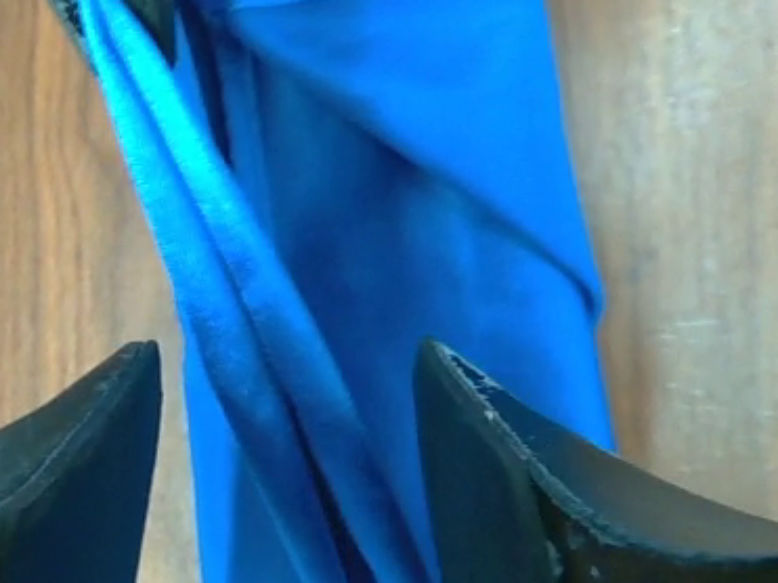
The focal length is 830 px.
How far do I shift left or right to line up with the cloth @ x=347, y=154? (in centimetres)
right: 1.3 cm
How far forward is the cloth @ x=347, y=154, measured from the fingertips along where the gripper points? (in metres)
~0.048 m
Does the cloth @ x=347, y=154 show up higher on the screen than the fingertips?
yes
